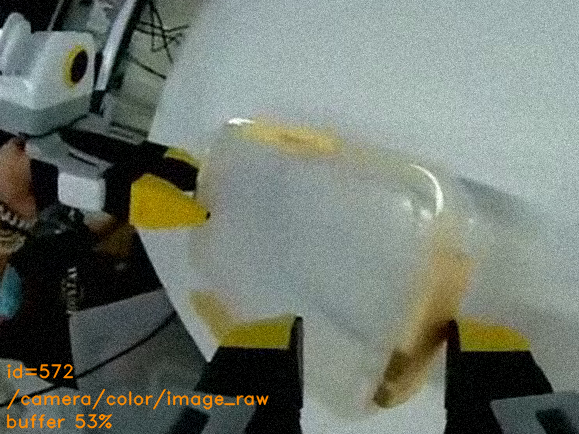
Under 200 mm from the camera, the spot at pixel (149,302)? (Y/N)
N
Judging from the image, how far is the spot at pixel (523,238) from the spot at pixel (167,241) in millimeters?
459 mm
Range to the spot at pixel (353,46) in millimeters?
229 mm
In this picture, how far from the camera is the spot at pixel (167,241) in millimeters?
479 mm
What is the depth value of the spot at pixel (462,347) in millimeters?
82 mm
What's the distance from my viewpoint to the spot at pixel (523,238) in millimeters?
130 mm
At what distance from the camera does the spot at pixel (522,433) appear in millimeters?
42 mm
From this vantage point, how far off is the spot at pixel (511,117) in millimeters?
137 mm
